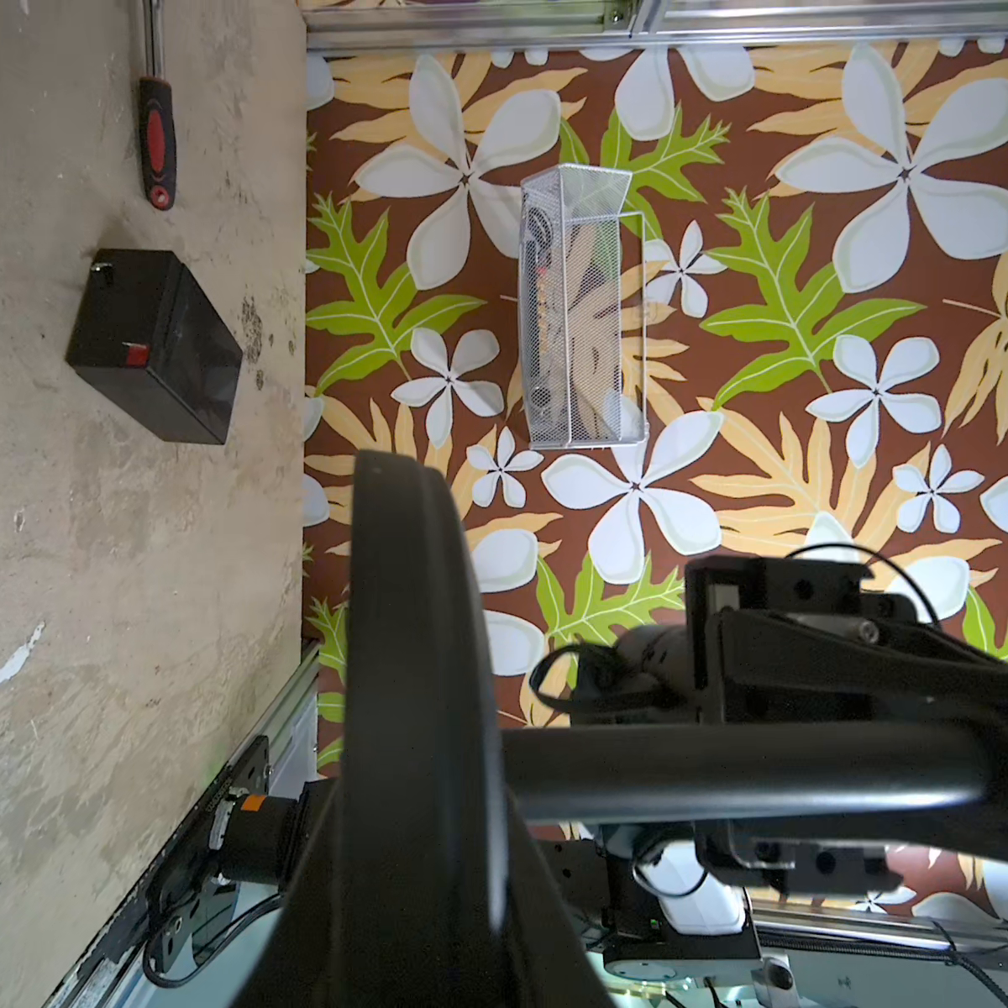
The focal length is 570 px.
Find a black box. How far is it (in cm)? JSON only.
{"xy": [156, 351], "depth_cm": 29.9}
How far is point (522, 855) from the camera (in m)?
0.075
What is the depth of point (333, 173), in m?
0.731
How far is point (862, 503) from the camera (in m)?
0.680
